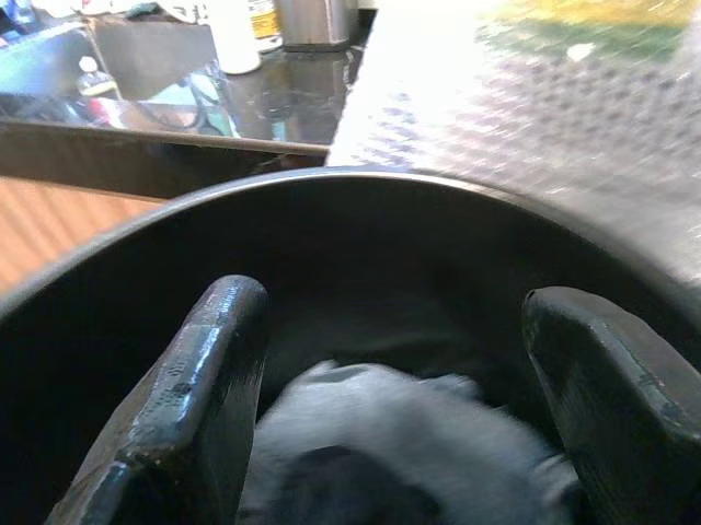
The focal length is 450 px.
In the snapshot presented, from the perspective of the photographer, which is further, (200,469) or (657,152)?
(657,152)

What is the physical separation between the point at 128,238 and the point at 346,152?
12.5 centimetres

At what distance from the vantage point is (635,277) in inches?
6.88

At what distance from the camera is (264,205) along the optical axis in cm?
23.1

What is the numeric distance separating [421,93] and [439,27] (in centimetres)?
2.9

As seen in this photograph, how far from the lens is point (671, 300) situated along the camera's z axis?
16.3 centimetres

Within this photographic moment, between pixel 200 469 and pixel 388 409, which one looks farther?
pixel 388 409

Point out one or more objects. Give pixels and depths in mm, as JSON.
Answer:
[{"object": "grey crumpled garment", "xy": [383, 439], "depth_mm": 272}]

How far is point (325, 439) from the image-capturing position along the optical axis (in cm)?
27.1

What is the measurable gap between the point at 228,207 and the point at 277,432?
143mm

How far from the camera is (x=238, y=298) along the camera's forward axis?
0.282 feet

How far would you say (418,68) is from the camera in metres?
0.206

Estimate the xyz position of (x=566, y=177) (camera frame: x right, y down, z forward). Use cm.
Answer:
(9.4, -3.7, 19.7)

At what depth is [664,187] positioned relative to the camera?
0.182 m

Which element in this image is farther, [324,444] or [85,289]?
[324,444]

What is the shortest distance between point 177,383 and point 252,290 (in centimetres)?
3.2

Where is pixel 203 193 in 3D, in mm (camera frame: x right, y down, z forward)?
(-75, -34, 222)

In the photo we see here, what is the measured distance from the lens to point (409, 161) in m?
0.227
